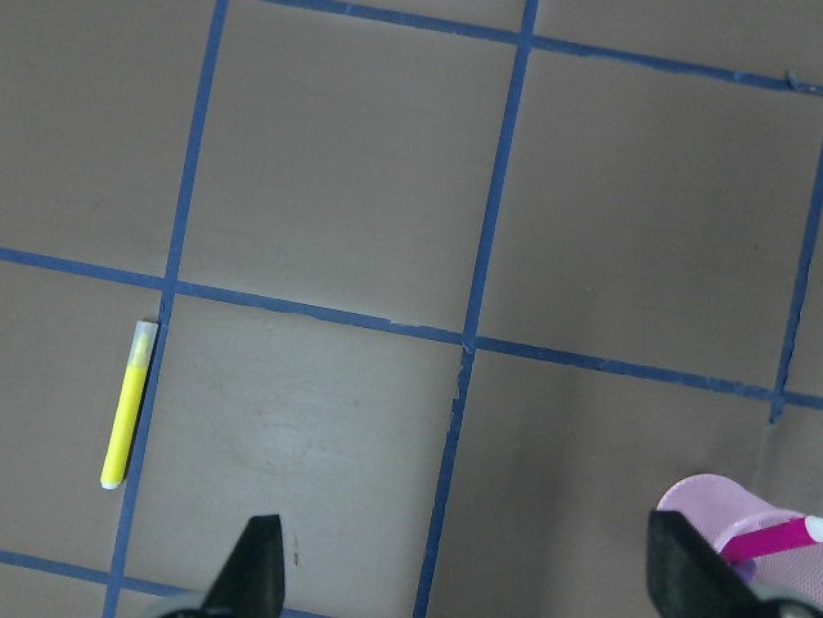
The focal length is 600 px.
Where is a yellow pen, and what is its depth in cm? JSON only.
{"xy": [129, 406], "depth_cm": 46.1}
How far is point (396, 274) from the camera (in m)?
0.468
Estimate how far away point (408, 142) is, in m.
0.468
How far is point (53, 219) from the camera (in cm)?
47.4
